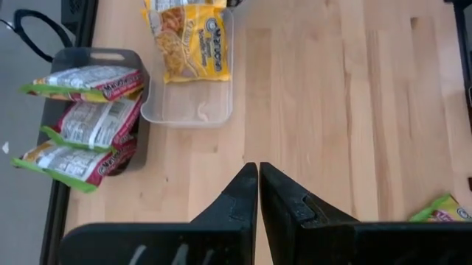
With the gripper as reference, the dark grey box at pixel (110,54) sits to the left.
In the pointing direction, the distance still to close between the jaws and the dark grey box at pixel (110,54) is 12.2 in.
